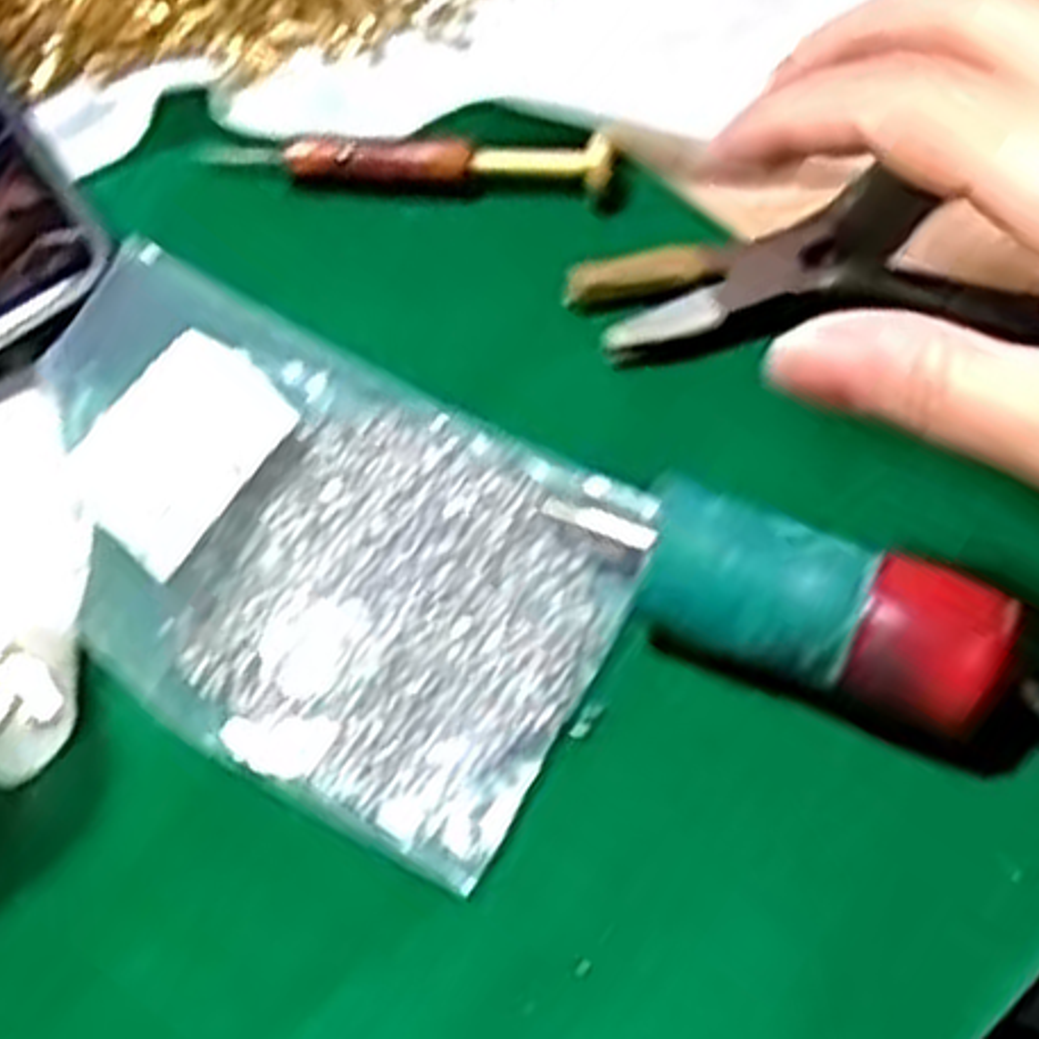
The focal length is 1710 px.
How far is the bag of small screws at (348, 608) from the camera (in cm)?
34.6
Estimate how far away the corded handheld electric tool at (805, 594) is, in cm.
32.7
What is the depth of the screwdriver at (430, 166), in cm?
40.5
